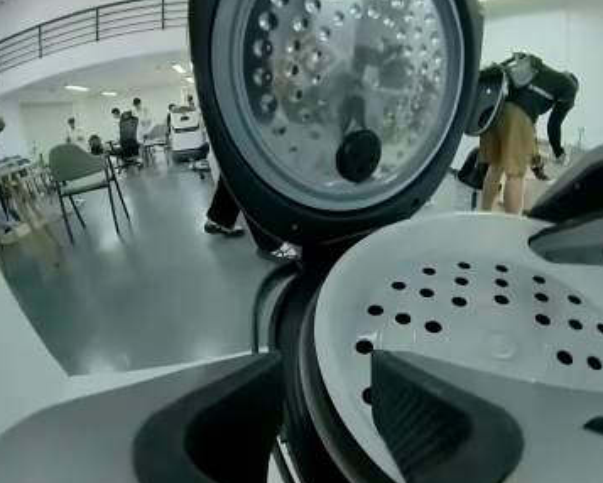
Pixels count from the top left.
(1) The point at [421, 115] closer than 0.3 metres to the lens?
Solution: yes
(2) Depth estimate for the point at [250, 93], please. Tell me briefly.
Solution: 0.144 metres or so.
(3) whats closer to the camera the point at [367, 232] or the point at [306, 174]
Answer in a sentence.
Solution: The closer one is the point at [306, 174].
(4) What's the camera depth reading for the point at [494, 132]? Tell me briefly.
Solution: Estimated at 1.486 metres.
